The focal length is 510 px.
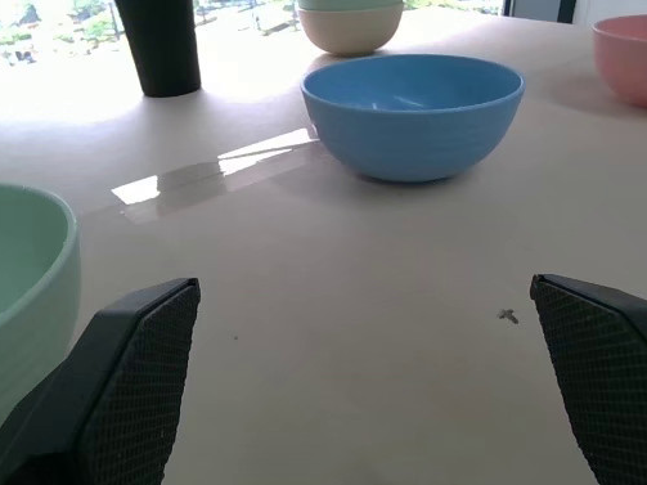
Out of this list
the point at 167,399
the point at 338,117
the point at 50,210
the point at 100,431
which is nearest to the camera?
the point at 100,431

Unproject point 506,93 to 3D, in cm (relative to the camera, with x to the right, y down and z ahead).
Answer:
(11.5, -9.4, 31.9)

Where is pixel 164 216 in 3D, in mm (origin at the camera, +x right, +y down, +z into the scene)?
(-100, -16, 316)

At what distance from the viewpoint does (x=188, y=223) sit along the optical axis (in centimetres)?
30.6

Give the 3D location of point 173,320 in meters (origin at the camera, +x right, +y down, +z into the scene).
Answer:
(-0.026, 0.014, 0.086)

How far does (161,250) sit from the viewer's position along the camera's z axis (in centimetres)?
28.1

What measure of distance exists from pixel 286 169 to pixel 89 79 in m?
0.414

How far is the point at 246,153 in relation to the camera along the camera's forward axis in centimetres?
39.2

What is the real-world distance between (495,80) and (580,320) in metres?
0.279

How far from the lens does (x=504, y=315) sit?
0.212 m

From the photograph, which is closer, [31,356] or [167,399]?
[167,399]

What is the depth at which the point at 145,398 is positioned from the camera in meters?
0.073

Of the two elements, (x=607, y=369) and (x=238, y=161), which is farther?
(x=238, y=161)

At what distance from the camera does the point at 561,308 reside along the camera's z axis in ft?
0.304

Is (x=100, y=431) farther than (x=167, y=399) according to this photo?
No

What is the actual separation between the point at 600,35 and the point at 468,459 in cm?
39.2

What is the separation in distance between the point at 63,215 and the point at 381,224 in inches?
6.44

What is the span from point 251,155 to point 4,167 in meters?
0.202

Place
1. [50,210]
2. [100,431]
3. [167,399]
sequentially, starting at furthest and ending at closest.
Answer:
[50,210], [167,399], [100,431]

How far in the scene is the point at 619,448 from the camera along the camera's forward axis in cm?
7.5

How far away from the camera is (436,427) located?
16.5 centimetres

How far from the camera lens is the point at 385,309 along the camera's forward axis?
0.223 metres
